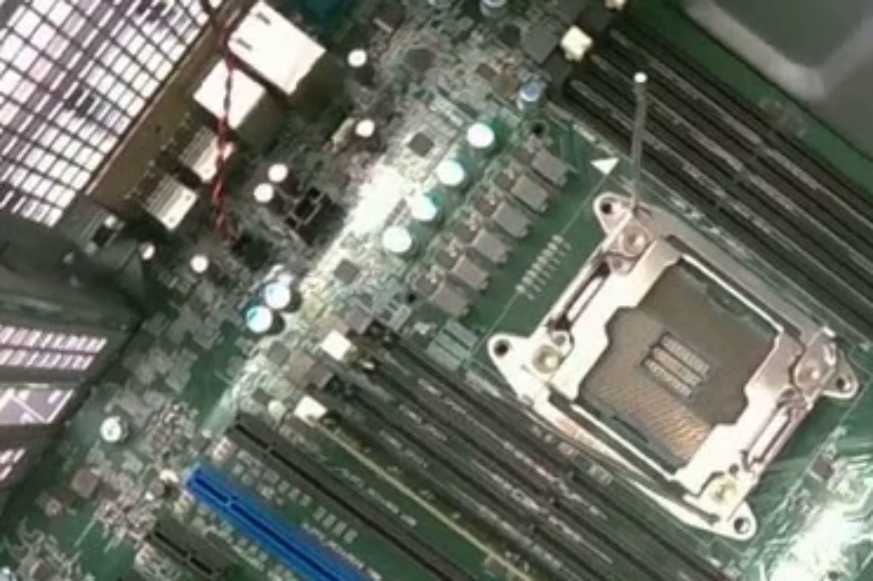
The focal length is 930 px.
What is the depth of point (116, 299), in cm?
28.1
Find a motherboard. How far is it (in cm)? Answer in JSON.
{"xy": [490, 401], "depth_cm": 28.8}
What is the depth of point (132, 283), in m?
0.286
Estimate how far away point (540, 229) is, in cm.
29.2
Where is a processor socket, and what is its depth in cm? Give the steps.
Location: (667, 361)
Edges: (568, 288), (784, 443)
Apparent span = sqrt((784 - 568)^2 + (443 - 288)^2) = 266 px
Physical span ≈ 8.3 cm
Distance = focal length * physical span / apparent span = 930 * 8.3 / 266 = 29.0 cm
